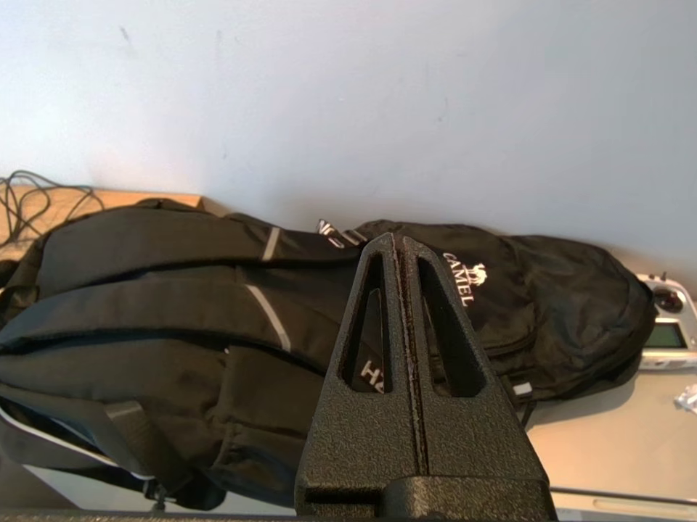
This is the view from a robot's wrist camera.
Operator: Nearer to camera: the spot at (380,39), or the backpack at (184,304)?
Robot: backpack at (184,304)
Operator: I want to know how far the spot at (0,308) is from the camera. In centimetres, please. No need to be exact.
Robot: 52
Operator: How far is the spot at (35,252) from me, looking through this camera (centimetres)? No need to be exact.
Robot: 54
Operator: How far is the spot at (658,67) from me, looking through this camera (centimetres)? No need to be exact.
Robot: 56
Operator: Camera-wise, the spot at (527,43) or the spot at (158,416), which is closer?
Robot: spot at (158,416)
Operator: Distance between the backpack at (184,304) and the spot at (158,416) please
In centimetres, please. No need to be exact.
Robot: 11
Operator: What is the direct line distance between the spot at (380,39) and the spot at (527,43) (centimetres)? No need to be exact.
Robot: 18
Operator: Depth estimate for the spot at (43,61), please. In centimetres, please. No need to be exact.
Robot: 66
